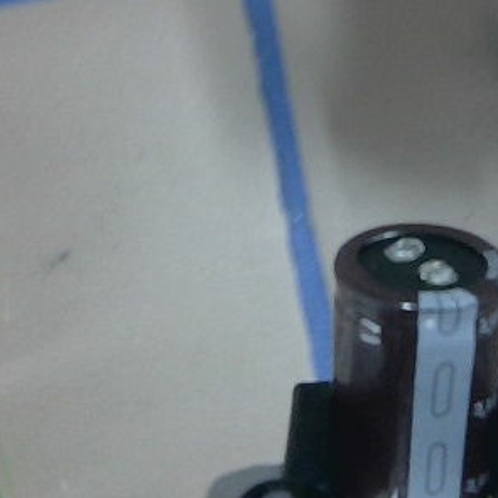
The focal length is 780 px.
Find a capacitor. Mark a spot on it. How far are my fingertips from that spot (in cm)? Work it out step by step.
Where the fingertips would meet: pixel (405, 431), depth ~ 16.0 cm
Capacitor: pixel (421, 287), depth ~ 13.5 cm
Ahead = object depth - fingertip depth = 13.5 - 16.0 = -2.5 cm
Right of the fingertips ~ 0.1 cm
Down from the fingertips ~ -3.4 cm
Distance = sqrt(ahead**2 + right**2 + down**2) = sqrt((-2.5)**2 + 0.1**2 + (-3.4)**2) = 4.2 cm
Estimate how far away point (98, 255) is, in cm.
26.3
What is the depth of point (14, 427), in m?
0.282
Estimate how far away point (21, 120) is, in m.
0.252
